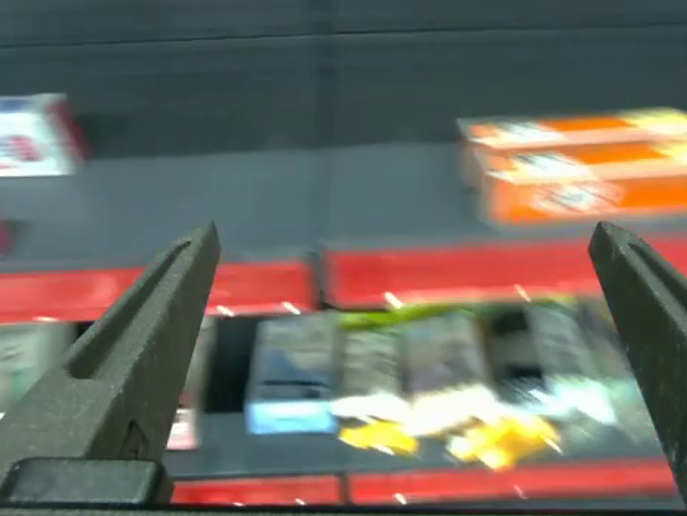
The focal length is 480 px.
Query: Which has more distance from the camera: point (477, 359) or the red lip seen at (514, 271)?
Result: Point (477, 359)
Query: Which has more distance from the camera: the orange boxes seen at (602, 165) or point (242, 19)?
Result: Point (242, 19)
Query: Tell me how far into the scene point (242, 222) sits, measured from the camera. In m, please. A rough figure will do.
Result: 0.40m
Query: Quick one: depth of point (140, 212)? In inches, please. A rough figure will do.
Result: 16in
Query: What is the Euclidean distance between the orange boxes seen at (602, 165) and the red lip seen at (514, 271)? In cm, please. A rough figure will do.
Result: 11cm
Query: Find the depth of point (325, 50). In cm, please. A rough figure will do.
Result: 55cm
